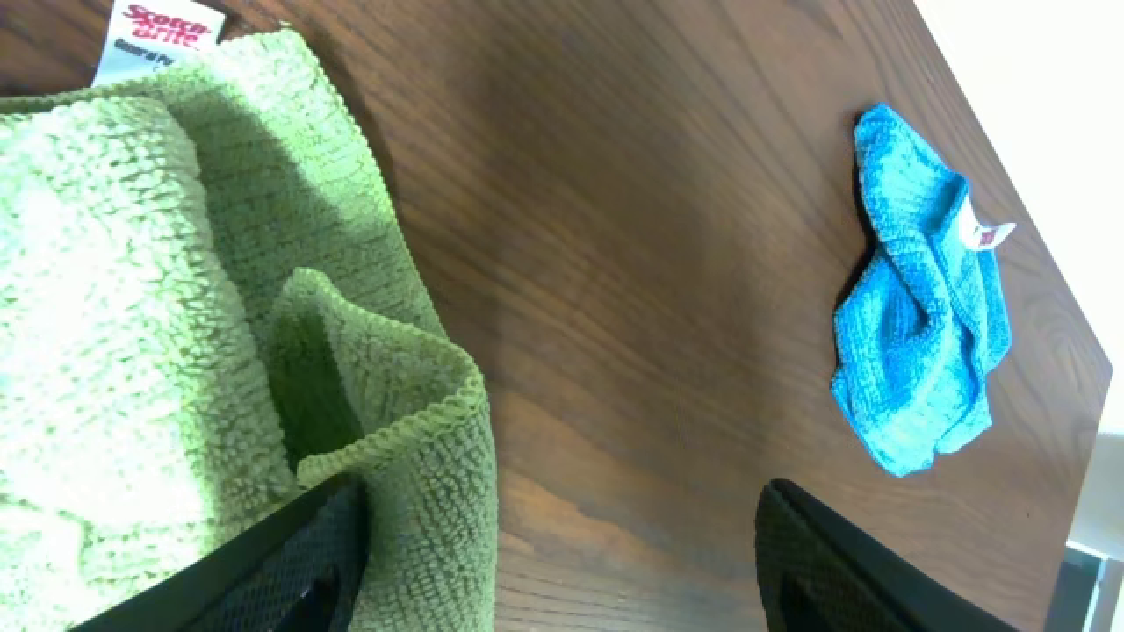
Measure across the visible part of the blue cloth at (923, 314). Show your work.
Physical size ≈ 18.2 cm
Endpoints: (907, 472), (940, 160)
Size in the image = √((940 - 907)² + (472 - 160)²) = 314 px
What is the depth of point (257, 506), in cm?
11.6
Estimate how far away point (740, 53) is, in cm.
25.4
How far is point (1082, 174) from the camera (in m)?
0.408
